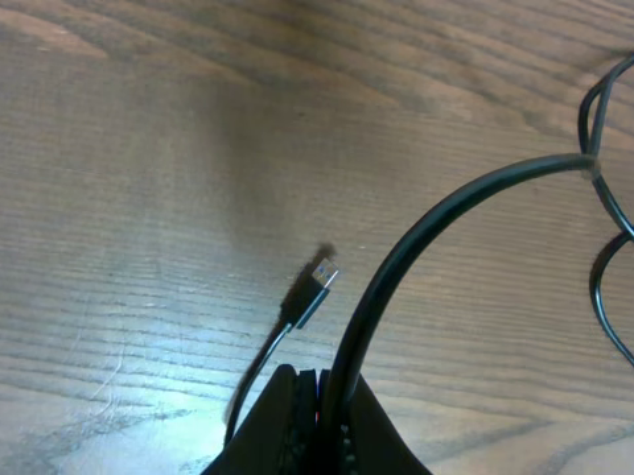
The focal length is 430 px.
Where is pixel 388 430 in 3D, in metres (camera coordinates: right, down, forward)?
(0.011, 0.030, 0.065)

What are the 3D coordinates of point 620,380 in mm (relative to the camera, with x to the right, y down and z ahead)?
(200, 95, 279)

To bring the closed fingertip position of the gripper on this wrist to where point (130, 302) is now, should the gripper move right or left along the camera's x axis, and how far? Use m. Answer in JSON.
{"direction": "left", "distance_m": 0.097}

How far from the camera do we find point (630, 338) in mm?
280

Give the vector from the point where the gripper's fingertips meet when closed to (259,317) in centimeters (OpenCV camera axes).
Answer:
(-3.1, 1.0, 14.1)

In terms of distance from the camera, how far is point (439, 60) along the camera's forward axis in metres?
0.251

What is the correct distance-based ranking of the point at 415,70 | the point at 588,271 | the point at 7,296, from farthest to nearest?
the point at 588,271
the point at 415,70
the point at 7,296

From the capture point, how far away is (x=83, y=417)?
0.221m

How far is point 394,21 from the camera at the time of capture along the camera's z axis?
0.807ft

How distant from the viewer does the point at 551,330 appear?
26.9 centimetres

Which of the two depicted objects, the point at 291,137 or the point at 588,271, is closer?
the point at 291,137

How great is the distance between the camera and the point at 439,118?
0.828 ft

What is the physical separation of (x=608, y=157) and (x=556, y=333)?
0.118 metres

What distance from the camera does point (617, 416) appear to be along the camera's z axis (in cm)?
28.0

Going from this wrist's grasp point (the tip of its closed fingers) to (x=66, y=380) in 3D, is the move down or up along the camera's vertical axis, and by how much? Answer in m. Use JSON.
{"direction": "down", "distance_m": 0.040}

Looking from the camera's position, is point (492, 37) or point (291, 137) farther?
point (492, 37)

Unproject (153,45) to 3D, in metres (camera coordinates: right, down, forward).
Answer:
(-0.085, -0.100, 0.223)

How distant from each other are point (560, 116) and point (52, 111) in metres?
0.291

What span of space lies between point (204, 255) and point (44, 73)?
4.76 inches

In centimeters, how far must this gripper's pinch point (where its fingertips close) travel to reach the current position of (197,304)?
14.9

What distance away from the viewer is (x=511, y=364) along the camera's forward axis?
265mm

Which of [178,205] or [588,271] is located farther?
[588,271]

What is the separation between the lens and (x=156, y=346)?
227mm

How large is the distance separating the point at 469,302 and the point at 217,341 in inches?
5.89

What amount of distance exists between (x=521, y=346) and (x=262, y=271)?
0.167 m

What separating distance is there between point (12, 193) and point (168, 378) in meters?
0.122

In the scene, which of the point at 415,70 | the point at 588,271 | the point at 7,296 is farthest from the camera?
the point at 588,271
